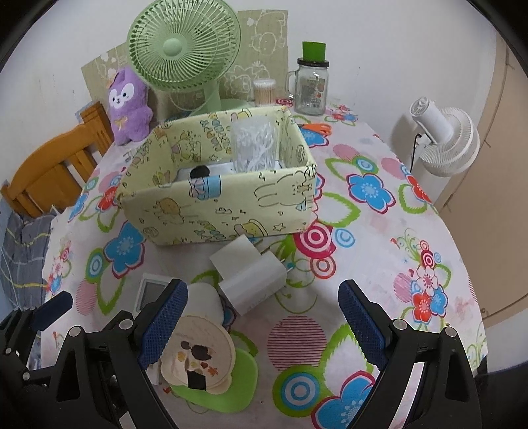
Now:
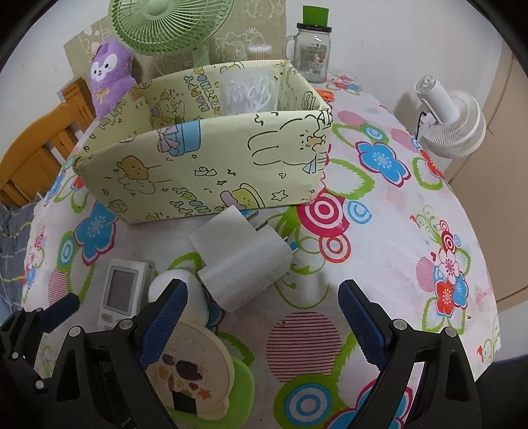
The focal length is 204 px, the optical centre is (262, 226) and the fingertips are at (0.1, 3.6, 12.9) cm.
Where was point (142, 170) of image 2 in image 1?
[175, 207]
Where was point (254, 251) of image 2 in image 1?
[259, 269]
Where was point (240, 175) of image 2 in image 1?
[249, 213]
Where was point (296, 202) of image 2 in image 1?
[292, 231]
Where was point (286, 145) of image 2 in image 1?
[282, 192]
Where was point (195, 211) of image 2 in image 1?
[213, 237]
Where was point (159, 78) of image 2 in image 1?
[178, 119]
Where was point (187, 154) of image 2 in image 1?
[211, 199]
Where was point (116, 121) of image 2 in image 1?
[145, 160]
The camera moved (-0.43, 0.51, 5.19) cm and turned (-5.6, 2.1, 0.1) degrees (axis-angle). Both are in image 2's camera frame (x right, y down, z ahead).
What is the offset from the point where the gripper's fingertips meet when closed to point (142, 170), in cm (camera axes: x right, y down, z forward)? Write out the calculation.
Match in image 1: (175, 207)
Lens distortion: too large to triangulate
Estimated depth ≈ 11.8 cm
Right of the camera ≈ -8.2 cm
Down from the camera ≈ -3.8 cm
Offset = (right, down, depth) − fingertips = (-8.2, -3.8, 11.8) − (0.1, 3.6, 12.9) = (-8.3, -7.4, -1.1) cm
Would the fingertips close on that exact spot? no
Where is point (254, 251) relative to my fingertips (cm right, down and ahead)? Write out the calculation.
Match in image 1: (259, 269)
Lens distortion: small
Corrected for the turn = (259, 269) rotated by (5.6, -2.1, -0.1) degrees = (252, 249)
Shift in x = 252 − 254 = -2 px, too small to triangulate
Estimated depth ≈ 12.3 cm
Right of the camera = (x − centre x) × depth / focal length = (254 − 262) × 12.3 / 204 = -0.5 cm
Down from the camera = (y − centre y) × depth / focal length = (251 − 226) × 12.3 / 204 = 1.5 cm
Offset = (right, down, depth) − fingertips = (-0.5, 1.5, 12.3) − (0.1, 3.6, 12.9) = (-0.6, -2.1, -0.6) cm
Would the fingertips close on that exact spot? no
